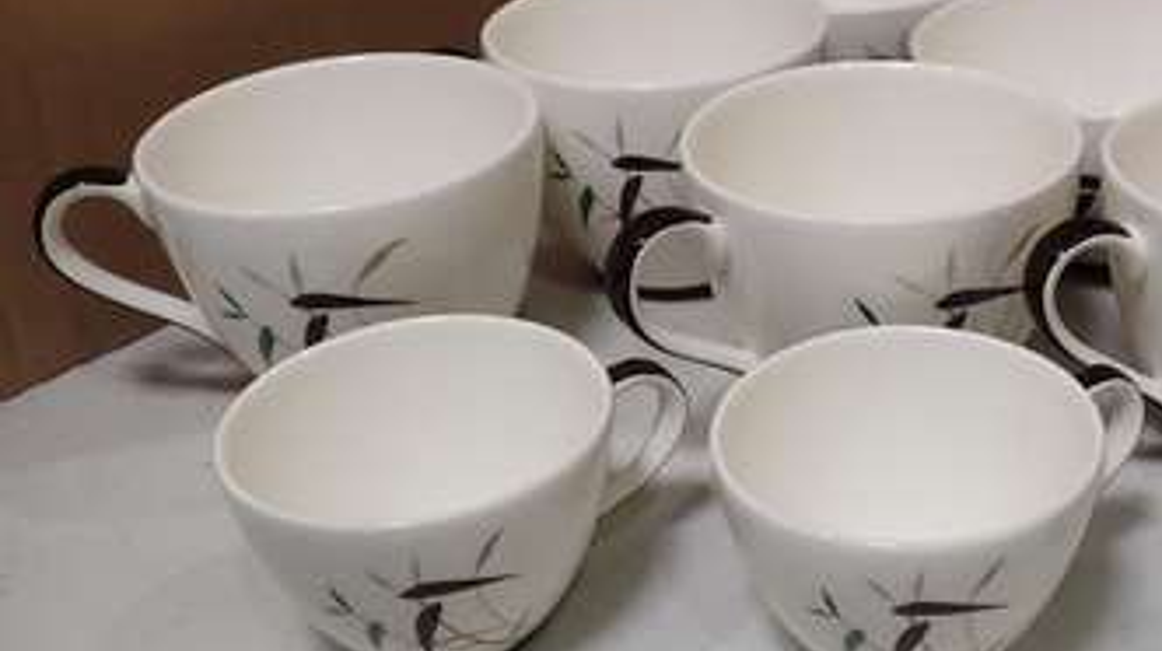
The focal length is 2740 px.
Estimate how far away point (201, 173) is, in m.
0.641
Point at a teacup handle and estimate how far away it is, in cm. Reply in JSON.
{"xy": [1055, 271], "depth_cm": 58.4}
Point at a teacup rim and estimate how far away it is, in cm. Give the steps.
Location: (404, 341)
Endpoints: (215, 453), (610, 376)
Apparent size = sqrt((610 - 215)^2 + (453 - 376)^2) = 402 px
Real size: about 8.4 cm
Depth = focal length * real size / apparent size = 2740 * 8.4 / 402 = 57.3 cm
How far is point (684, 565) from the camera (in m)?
0.587
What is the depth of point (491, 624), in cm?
54.3
